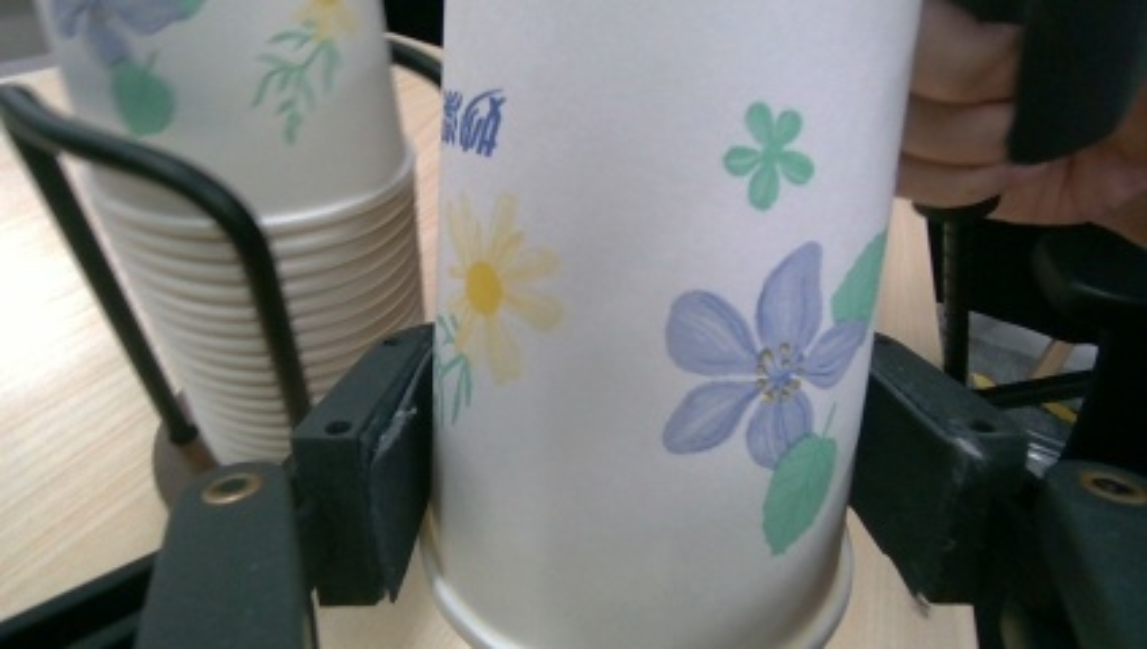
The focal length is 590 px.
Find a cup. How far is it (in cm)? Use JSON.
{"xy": [650, 336], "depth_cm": 5.3}
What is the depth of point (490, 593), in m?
0.07
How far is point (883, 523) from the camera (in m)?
0.07
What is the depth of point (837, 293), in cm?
5.6
